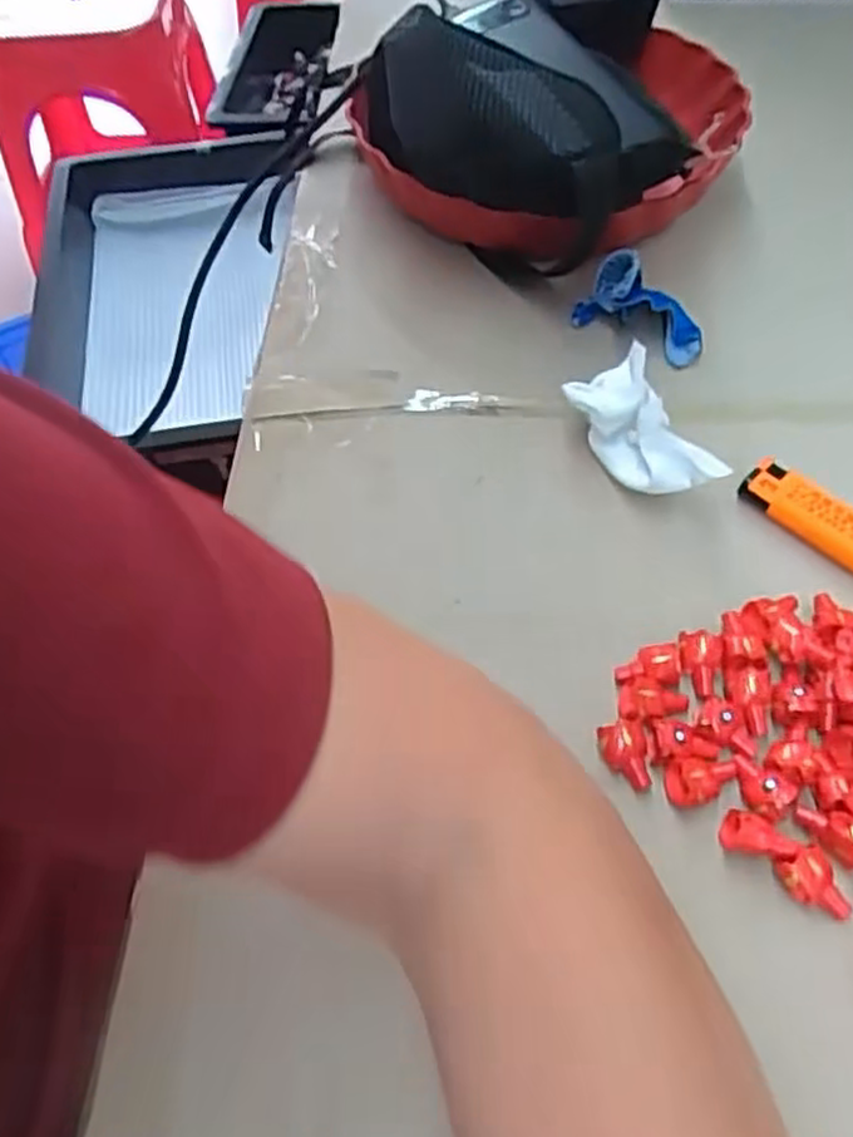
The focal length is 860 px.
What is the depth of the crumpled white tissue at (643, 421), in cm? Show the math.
Edge pixels: (632, 342), (728, 477)
Physical span ≈ 7.5 cm
Span in pixels = √((728 − 632)² + (477 − 342)²) = 166 px
Distance = focal length × physical span ÷ span in pixels = 860 × 7.5 ÷ 166 = 38.9 cm
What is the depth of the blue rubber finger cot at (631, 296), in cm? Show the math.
Edge pixels: (576, 303), (701, 355)
Physical span ≈ 7.2 cm
Span in pixels = √((701 − 576)² + (355 − 303)²) = 135 px
Distance = focal length × physical span ÷ span in pixels = 860 × 7.2 ÷ 135 = 45.9 cm
